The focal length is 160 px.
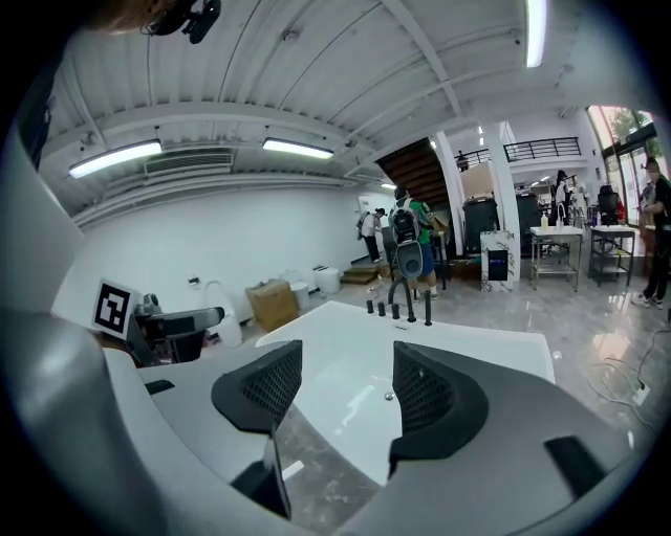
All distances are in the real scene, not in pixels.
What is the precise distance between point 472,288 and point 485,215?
1.257 meters

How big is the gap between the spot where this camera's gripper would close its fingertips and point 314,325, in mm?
1065

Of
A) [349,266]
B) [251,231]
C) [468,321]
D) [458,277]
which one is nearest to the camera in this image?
[468,321]

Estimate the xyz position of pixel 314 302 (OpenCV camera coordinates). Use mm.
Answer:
(-565, 732, 3140)

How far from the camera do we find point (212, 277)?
2.288 meters

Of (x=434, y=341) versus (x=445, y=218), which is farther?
(x=445, y=218)

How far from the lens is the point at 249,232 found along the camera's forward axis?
108.31 inches

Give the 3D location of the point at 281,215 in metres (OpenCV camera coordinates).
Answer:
(-1.296, -1.093, 3.201)

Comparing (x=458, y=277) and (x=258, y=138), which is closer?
(x=258, y=138)

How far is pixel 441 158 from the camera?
2.263 m

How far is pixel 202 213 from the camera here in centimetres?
218.4

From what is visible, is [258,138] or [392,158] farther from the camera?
[392,158]

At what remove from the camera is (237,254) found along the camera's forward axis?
2603 mm

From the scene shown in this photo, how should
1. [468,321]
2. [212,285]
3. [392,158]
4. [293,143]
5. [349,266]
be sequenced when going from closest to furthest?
1. [468,321]
2. [293,143]
3. [212,285]
4. [392,158]
5. [349,266]

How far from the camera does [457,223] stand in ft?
7.966

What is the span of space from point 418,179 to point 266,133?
347.1 centimetres

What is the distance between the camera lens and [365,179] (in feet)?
13.296

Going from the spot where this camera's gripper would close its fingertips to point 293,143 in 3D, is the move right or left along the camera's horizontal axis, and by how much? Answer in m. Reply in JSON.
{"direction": "left", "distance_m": 0.660}

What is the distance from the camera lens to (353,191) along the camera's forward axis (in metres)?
4.756

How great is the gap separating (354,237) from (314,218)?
58.47 inches

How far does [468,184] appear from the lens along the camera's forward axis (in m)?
3.079

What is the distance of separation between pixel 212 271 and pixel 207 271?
0.090m

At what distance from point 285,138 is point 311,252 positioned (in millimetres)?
2386

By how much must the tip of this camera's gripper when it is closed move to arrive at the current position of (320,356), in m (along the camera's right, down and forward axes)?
(-0.108, 0.429, 0.667)

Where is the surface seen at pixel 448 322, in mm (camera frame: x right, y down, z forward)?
(1179, 635, 1520)

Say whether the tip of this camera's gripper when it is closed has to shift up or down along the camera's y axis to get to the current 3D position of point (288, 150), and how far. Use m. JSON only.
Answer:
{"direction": "up", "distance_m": 1.695}

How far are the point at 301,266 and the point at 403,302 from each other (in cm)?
225.9
